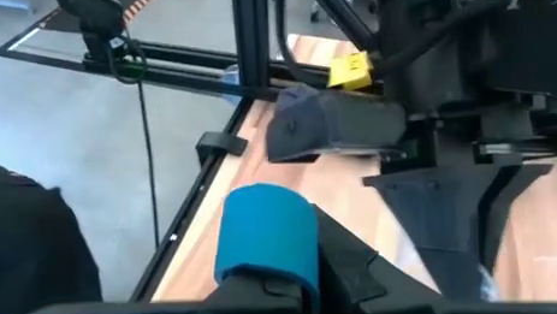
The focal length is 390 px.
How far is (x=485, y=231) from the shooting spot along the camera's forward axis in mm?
182

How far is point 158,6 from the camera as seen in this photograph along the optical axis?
240.2 centimetres

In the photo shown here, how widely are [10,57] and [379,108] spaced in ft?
8.198

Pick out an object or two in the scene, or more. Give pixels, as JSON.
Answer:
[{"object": "blue rubber band", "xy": [266, 230]}]

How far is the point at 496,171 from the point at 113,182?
1.468 metres

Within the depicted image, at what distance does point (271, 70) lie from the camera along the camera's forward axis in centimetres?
54.3

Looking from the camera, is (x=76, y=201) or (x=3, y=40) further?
(x=3, y=40)

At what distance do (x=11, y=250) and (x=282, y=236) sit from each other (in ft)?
1.828

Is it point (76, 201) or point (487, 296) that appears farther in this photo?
point (76, 201)

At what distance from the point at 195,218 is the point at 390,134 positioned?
0.989 feet

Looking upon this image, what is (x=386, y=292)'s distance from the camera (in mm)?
62

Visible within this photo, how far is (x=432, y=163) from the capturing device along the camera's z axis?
0.164 m

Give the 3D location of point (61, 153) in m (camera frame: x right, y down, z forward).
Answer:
(-0.881, -0.015, 1.560)

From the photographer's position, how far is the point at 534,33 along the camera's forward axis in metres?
0.148

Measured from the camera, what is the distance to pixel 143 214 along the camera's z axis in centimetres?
134.7

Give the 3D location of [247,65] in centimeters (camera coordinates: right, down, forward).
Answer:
(-4.1, -11.9, 50.9)

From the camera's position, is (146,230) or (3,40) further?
(3,40)

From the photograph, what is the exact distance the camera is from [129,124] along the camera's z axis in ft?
5.502
